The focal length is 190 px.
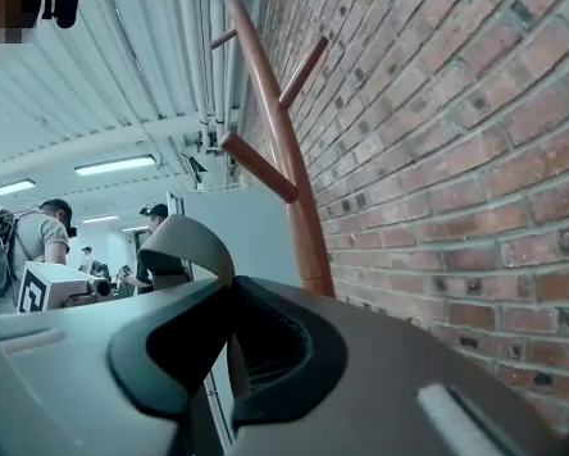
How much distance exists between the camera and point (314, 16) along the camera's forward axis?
422 millimetres

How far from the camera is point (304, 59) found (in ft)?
0.534

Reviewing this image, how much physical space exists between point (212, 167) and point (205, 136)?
3.407 ft

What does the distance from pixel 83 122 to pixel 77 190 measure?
2628 mm

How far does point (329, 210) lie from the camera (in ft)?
2.491

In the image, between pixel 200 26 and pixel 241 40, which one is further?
pixel 200 26

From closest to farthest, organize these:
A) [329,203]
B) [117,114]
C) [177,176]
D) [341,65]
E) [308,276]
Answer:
1. [308,276]
2. [341,65]
3. [329,203]
4. [117,114]
5. [177,176]

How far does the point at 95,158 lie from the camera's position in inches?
84.19

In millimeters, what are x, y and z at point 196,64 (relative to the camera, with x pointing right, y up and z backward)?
(-567, 1133, -949)

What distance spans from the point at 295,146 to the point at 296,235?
0.090 metres

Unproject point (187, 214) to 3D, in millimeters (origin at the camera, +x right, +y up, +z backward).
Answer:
(-376, 44, -695)

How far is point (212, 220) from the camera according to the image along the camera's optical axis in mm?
724

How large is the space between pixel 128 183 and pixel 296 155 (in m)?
4.431

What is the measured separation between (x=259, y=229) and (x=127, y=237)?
13.371 feet

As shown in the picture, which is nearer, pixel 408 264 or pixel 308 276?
pixel 308 276

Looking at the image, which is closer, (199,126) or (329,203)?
(329,203)

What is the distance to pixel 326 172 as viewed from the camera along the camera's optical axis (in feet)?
2.345

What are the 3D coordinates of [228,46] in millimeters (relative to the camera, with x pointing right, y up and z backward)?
(-306, 1171, -881)

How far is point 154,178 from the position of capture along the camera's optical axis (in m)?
3.313

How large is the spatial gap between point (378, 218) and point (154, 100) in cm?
241.0

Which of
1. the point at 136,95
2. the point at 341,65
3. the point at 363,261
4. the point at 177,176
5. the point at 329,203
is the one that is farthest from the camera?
the point at 177,176

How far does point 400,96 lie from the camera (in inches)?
13.60

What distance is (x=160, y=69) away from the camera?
1.180 meters
